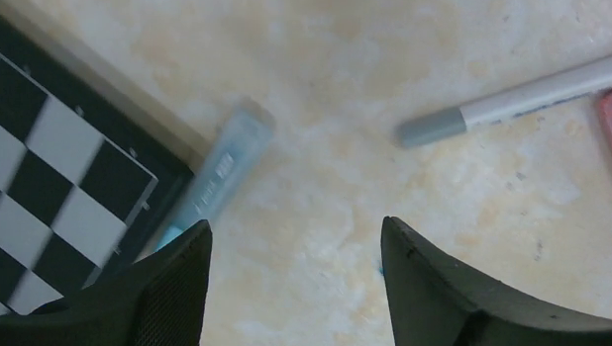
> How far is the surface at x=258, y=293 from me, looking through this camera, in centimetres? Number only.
25.5
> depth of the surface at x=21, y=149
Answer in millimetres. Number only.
236
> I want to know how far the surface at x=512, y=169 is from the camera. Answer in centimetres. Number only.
20.9
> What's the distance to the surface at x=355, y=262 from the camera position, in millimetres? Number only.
238
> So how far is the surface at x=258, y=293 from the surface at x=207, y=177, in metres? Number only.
0.079
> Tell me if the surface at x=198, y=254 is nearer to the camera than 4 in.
no
